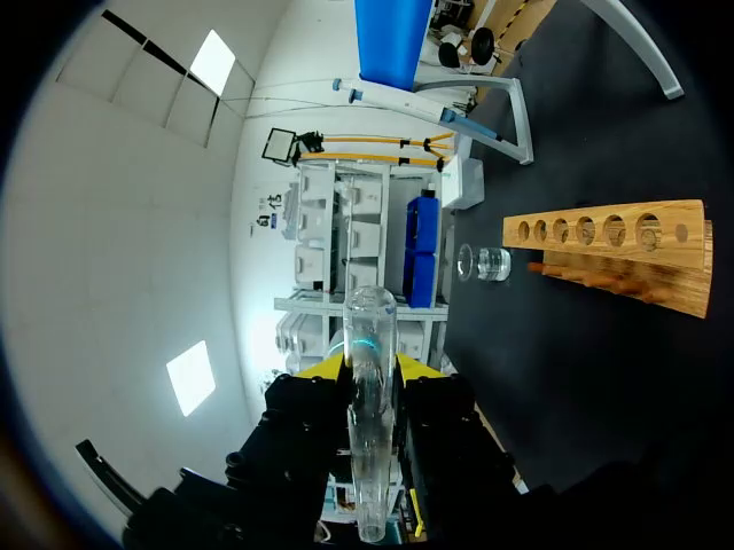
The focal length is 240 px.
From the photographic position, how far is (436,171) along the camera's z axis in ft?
5.86

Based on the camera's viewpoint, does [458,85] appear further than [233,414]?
No

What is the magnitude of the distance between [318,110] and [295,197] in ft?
3.37

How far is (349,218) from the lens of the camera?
1.78m

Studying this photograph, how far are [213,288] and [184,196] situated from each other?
102.0 centimetres

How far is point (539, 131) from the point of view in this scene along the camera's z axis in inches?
10.02

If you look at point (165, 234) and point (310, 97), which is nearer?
point (165, 234)

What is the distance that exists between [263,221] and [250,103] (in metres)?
1.57

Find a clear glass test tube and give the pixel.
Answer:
(369, 425)

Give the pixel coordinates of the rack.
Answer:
(609, 234)

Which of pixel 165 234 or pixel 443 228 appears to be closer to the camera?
pixel 165 234

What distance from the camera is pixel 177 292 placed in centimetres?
157.8

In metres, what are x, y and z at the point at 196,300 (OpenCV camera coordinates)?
(-1.679, 0.317, 1.862)

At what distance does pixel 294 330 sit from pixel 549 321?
196.3 centimetres

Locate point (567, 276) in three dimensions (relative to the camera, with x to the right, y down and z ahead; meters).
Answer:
(0.166, 0.008, 0.157)

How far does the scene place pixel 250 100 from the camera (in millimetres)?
2177

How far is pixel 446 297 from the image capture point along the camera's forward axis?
2095mm

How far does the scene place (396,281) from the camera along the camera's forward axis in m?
2.40

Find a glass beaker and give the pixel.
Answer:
(492,262)

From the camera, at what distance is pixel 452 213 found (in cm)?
214.4
